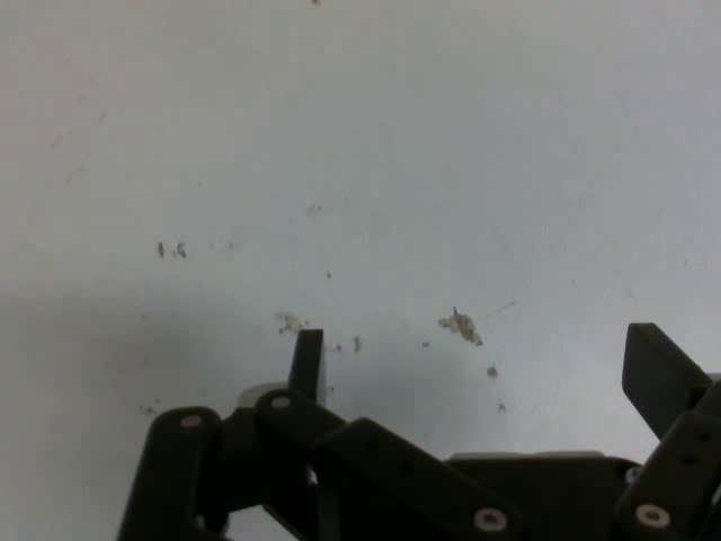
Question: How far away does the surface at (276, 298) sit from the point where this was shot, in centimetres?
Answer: 24.3 cm

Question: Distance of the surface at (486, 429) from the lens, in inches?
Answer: 9.3 in

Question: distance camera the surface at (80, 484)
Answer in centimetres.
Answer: 23.2 cm

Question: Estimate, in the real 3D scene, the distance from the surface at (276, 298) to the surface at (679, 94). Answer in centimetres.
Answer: 17.0 cm

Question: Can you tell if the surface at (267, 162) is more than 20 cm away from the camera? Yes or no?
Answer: yes

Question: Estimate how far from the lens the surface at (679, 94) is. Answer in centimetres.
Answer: 26.0 cm

